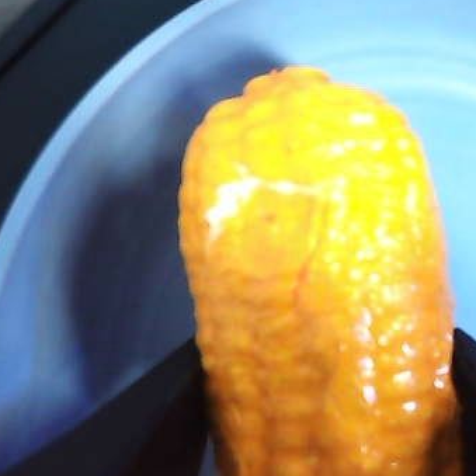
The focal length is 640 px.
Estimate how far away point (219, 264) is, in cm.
9.4
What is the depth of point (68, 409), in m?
0.131
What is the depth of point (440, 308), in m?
0.099
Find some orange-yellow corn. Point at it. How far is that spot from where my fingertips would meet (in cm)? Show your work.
Where the fingertips would meet: at (337, 349), depth ≈ 12.3 cm
Orange-yellow corn: at (313, 245), depth ≈ 9.1 cm
Ahead = object depth − fingertip depth = 9.1 − 12.3 = -3.2 cm
Right of the fingertips ≈ -0.4 cm
Down from the fingertips ≈ -2.3 cm
Total distance = √(ahead² + right² + down²) = √((-3.2)² + (-0.4)² + (-2.3)²) = 4.0 cm
